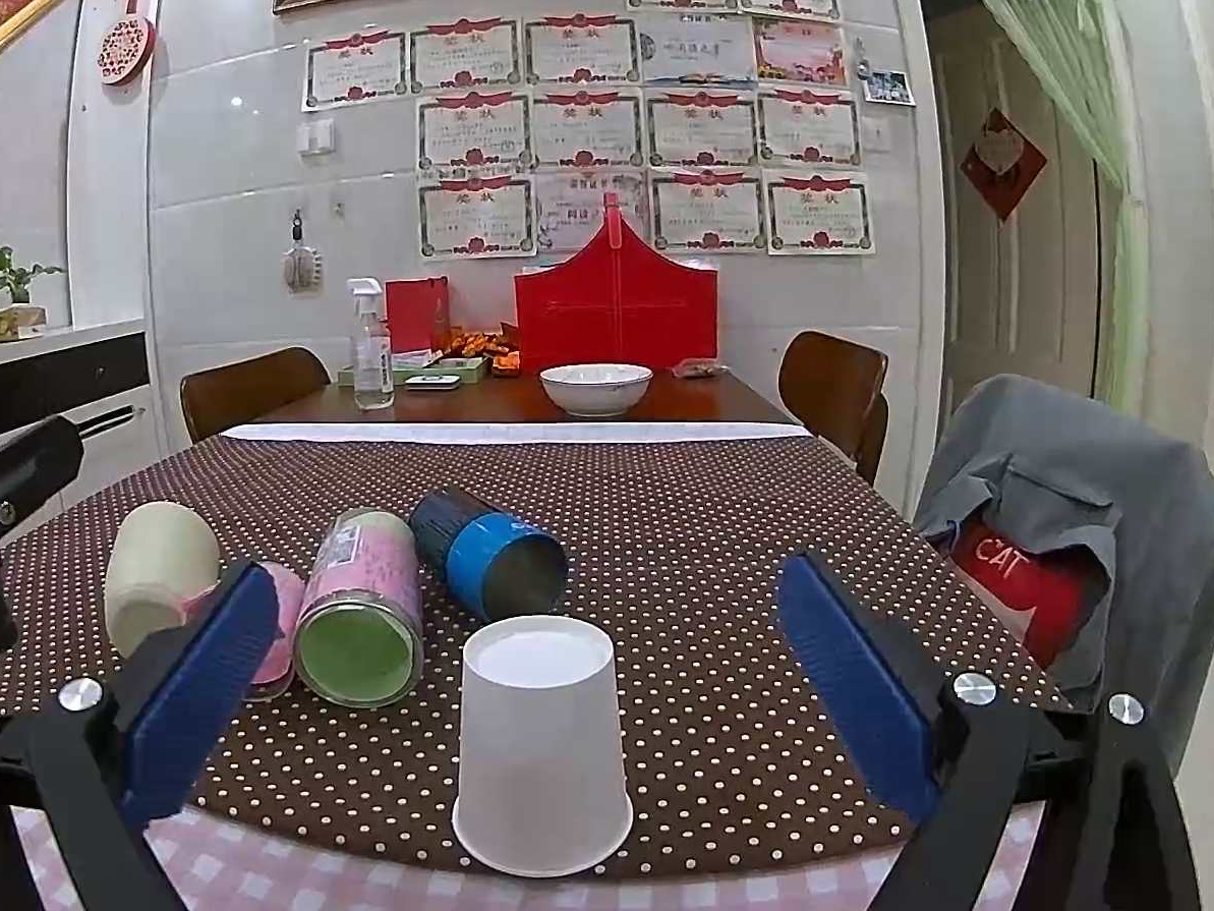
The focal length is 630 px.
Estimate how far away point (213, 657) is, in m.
0.08
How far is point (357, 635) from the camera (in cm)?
29.6
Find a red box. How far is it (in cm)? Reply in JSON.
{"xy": [419, 303], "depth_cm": 137.1}
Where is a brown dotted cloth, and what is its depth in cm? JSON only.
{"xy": [679, 537], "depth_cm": 48.9}
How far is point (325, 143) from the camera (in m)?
1.46
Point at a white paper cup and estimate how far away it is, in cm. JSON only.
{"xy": [543, 804], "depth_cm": 18.4}
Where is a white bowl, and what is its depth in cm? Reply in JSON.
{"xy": [588, 391], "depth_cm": 89.5}
